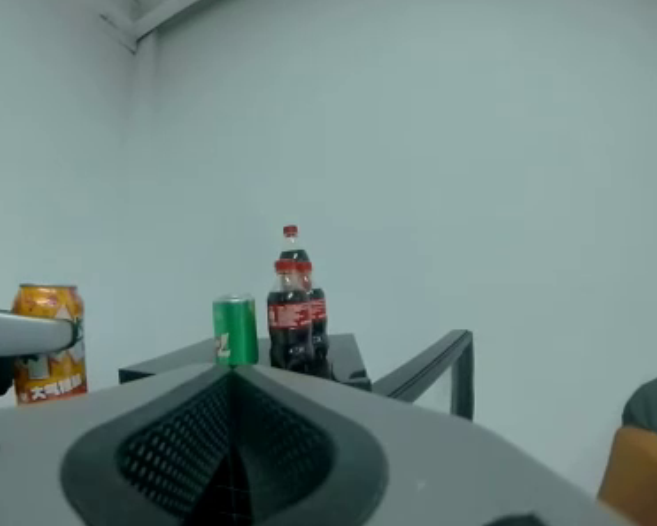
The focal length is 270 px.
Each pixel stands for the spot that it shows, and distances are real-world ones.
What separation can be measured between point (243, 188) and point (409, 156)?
582 mm

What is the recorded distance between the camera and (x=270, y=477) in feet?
0.273

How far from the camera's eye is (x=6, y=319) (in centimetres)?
9.3

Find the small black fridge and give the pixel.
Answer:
(169, 362)

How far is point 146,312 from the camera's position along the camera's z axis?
967mm

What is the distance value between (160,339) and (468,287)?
1131mm

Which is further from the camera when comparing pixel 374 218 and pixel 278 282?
pixel 374 218

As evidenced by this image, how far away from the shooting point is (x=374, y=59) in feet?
2.833

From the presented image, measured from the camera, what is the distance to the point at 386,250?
846 mm

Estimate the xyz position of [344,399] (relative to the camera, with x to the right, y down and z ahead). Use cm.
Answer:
(0.7, 4.5, 8.8)

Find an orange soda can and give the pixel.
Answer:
(50, 305)

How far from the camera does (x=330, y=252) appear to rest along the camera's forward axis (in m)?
0.871

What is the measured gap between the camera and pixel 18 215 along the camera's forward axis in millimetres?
476

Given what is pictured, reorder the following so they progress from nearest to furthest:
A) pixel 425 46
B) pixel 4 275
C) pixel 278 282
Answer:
pixel 278 282
pixel 4 275
pixel 425 46

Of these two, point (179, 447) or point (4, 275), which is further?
point (4, 275)

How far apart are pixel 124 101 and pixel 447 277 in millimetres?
1608

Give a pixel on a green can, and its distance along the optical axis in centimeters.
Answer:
[232,330], 35.0 centimeters

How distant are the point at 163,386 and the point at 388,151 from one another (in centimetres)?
90.9

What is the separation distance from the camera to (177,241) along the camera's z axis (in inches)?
37.65

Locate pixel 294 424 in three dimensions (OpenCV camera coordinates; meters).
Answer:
(-0.008, 0.049, 0.076)
